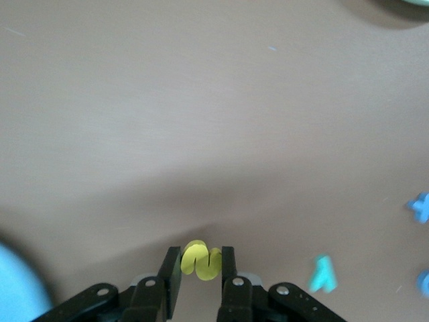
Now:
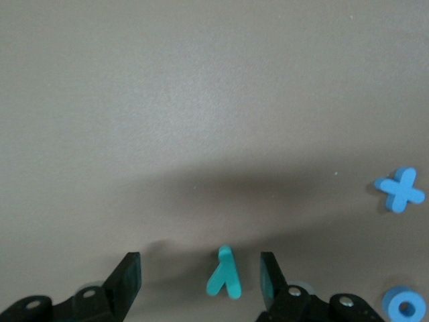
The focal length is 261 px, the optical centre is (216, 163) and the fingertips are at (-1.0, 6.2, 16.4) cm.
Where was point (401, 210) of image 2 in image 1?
[425, 220]
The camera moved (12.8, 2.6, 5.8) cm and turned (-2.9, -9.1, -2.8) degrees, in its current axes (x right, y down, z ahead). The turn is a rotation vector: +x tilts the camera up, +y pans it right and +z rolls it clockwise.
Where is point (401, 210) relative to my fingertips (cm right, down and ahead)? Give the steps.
Same point in image 1: (425, 220)
Lens distortion: small
Corrected for the turn = (425, 220) rotated by (2.9, 9.1, 2.8) degrees = (497, 227)
Shift in x = 497 − 401 = 96 px
Pixels from centre = 497 − 216 = 281 px
Depth = (focal length × move right − pixels from centre × move ahead) / shift = (261 × 12.8 − 281 × 5.8) / 96 = (3340.8 − 1629.8) / 96 = 1711 / 96 = 17.8 cm
Right of the camera ≈ 12.8 cm
Down from the camera ≈ 3.2 cm
Offset = (right, down, depth) − fingertips = (12.8, 3.2, 17.8) − (-1.0, 6.2, 16.4) = (13.8, -3.0, 1.4) cm
Would the fingertips close on that exact spot? no
